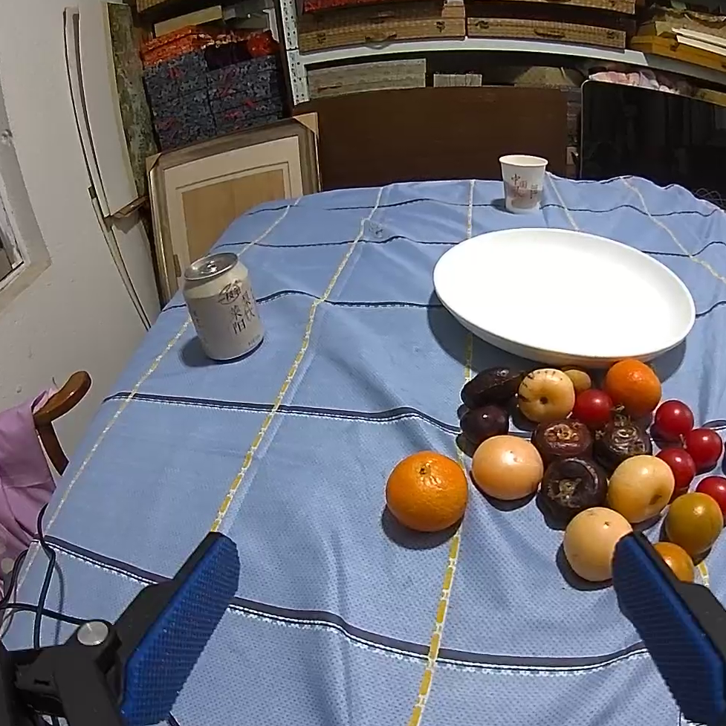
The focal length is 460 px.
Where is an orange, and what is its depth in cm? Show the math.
Location: (429, 485)
Edge pixels: (386, 491), (467, 491)
Size in the image = 467 - 386 = 81 px
Physical size ~ 4.6 cm
Depth = focal length * physical size / size in the image = 460 * 4.6 / 81 = 26.1 cm
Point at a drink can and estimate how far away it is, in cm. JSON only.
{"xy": [218, 294], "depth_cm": 36.1}
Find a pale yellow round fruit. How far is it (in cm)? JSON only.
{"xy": [643, 482], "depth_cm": 24.0}
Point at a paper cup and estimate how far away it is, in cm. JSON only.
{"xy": [524, 173], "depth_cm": 59.1}
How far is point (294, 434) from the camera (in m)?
0.33
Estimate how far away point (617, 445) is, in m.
0.28
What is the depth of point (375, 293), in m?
0.47
